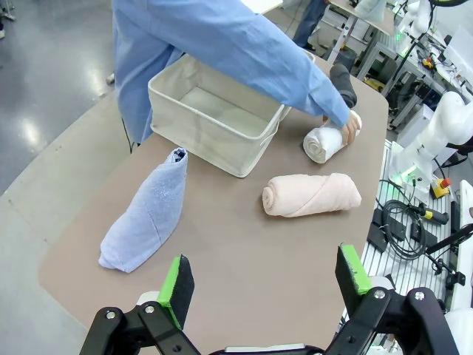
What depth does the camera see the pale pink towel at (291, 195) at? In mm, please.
around 541 mm
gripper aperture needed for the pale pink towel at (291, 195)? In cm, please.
around 8.3 cm
